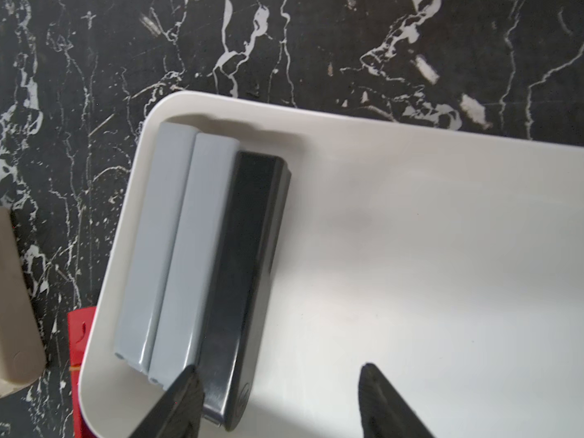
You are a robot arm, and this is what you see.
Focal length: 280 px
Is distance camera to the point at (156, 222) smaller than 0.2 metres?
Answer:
Yes.
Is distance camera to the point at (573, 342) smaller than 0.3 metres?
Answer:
Yes.
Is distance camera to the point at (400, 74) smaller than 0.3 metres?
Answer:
Yes.
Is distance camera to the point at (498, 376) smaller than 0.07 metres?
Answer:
No.
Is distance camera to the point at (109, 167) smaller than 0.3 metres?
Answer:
Yes.
